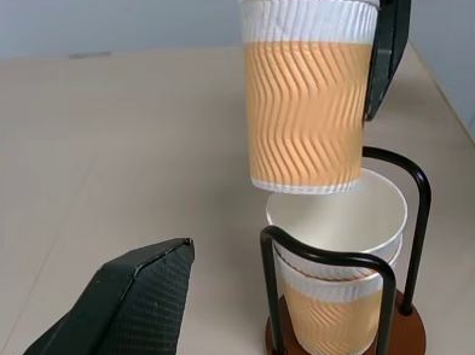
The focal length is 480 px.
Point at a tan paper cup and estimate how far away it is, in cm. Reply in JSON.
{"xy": [307, 36], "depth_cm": 19.2}
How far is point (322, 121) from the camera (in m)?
0.21
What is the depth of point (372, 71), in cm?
24.4
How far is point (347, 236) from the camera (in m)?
0.27
